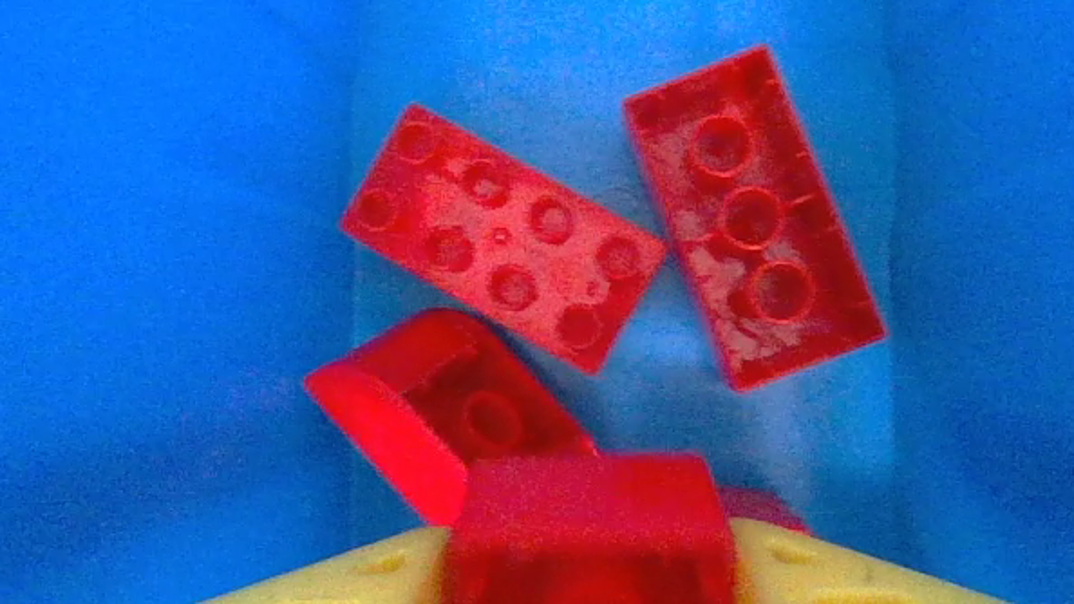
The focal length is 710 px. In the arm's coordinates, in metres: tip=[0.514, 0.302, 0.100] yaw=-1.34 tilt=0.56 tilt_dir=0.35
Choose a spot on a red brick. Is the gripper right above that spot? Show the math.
Red brick: at (588, 579)
Where the gripper would land: (589, 557)
Offset right in the picture ≈ 0.001 m
Offset up in the picture ≈ 0.002 m
Picture right, in the arm's axes = (cos(yaw), sin(yaw)) = (cos(-1.34), sin(-1.34)) = (0.229, -0.973)
Picture up, in the arm's axes = (-sin(yaw), cos(yaw)) = (0.973, 0.229)
Move = offset right · picture right + offset up · picture up = 0.001 · (0.229, -0.973) + 0.002 · (0.973, 0.229) = (0.002, -0.001) m
Target = tip + move = (0.514, 0.302) + (0.002, -0.001) = (0.516, 0.301) m
Distance to move = √(0.002² + (-0.001)²) = 0.002 m
Lined up (within 0.02 m)? 0.002 < 0.02, so yes
